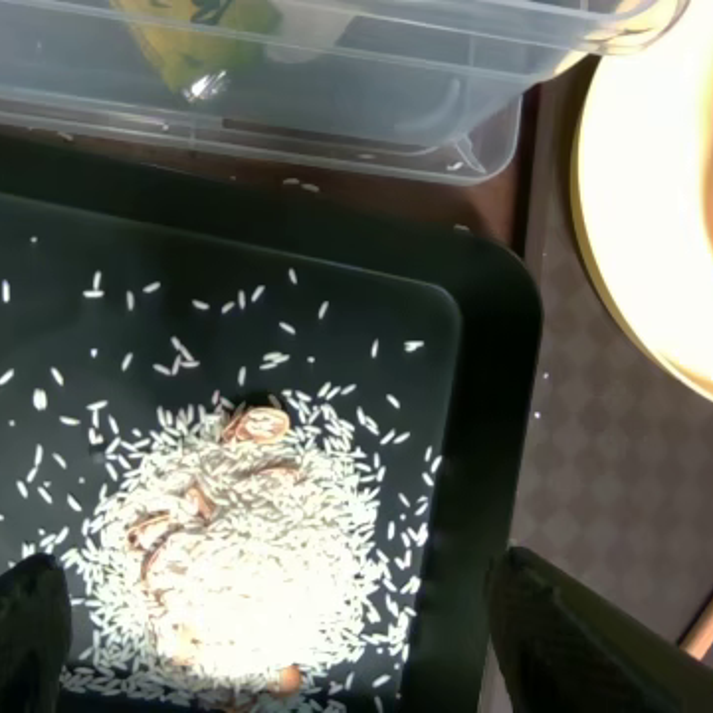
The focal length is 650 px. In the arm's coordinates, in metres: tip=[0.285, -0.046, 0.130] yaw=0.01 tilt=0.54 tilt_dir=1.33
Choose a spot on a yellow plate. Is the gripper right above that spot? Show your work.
Yellow plate: pixel (678, 101)
Going straight down, the gripper lands at: (212, 476)
Offset right in the picture ≈ 0.182 m
Offset up in the picture ≈ 0.148 m
Picture right, in the arm's axes = (cos(yaw), sin(yaw)) = (cos(0.01), sin(0.01)) = (1.000, 0.010)
Picture up, in the arm's axes = (-sin(yaw), cos(yaw)) = (-0.010, 1.000)
Move = offset right × picture right + offset up × picture up = 0.182 × (1.000, 0.010) + 0.148 × (-0.010, 1.000) = (0.181, 0.150) m
New position = tip + move = (0.285, -0.046) + (0.181, 0.150) = (0.466, 0.104) m
Length of the move = √(0.181² + 0.150²) = 0.235 m
Lined up (within 0.02 m)? 0.235 ≥ 0.02, so no
